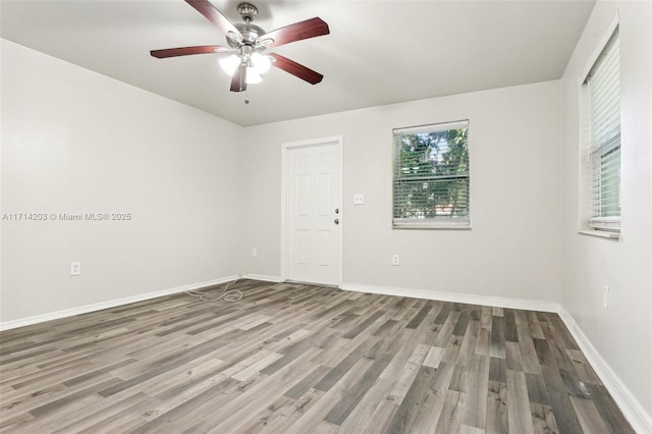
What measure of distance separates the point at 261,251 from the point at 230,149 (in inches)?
62.3

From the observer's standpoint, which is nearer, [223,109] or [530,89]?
[530,89]

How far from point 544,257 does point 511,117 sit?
58.6 inches

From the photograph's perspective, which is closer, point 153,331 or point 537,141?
point 153,331

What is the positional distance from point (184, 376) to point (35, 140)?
8.24 feet

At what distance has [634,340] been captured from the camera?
1.52 m

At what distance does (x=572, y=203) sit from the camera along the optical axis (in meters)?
2.88

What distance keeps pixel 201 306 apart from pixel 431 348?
7.70 feet

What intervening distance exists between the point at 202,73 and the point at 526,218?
358 centimetres

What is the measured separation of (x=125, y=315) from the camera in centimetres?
309

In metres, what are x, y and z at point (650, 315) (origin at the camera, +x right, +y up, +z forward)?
(1.34, -0.41, 1.35)

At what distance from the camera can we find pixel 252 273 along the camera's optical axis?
5.01 meters

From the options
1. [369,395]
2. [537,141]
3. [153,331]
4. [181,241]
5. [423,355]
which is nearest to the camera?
[369,395]

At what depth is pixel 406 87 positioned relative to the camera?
352 centimetres

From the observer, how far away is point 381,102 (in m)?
3.99

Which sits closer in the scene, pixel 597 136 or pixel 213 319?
pixel 597 136

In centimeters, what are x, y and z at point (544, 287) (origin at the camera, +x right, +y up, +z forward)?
(221, -72, 332)

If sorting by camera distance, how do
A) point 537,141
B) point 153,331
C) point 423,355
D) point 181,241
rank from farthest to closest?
point 181,241 → point 537,141 → point 153,331 → point 423,355

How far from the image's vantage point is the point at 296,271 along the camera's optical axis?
4.73 metres

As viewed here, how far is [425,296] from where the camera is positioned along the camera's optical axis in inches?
150

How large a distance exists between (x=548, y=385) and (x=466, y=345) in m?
0.61

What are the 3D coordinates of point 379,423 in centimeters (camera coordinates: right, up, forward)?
(24, -93, 148)

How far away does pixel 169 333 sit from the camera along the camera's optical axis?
2605 mm
